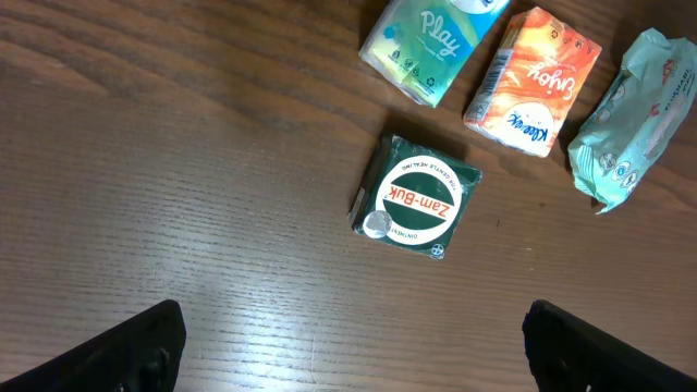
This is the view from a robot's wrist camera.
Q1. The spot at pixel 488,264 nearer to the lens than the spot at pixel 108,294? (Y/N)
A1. N

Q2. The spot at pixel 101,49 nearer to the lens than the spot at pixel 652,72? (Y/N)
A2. Y

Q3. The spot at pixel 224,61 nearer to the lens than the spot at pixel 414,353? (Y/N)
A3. Y

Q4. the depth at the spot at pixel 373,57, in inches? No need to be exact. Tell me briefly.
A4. About 7 inches from the camera.

